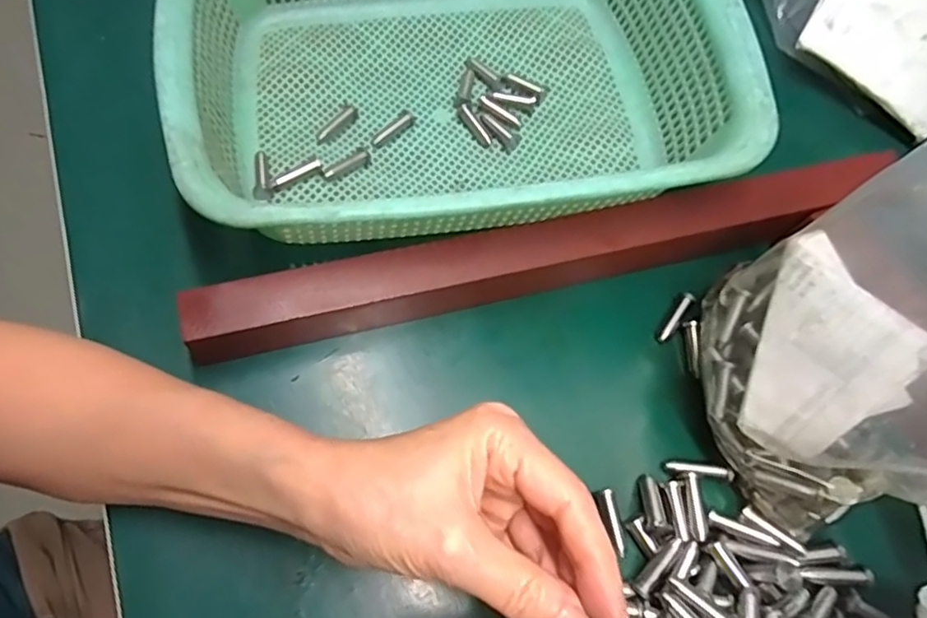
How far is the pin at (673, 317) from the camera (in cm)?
32.9
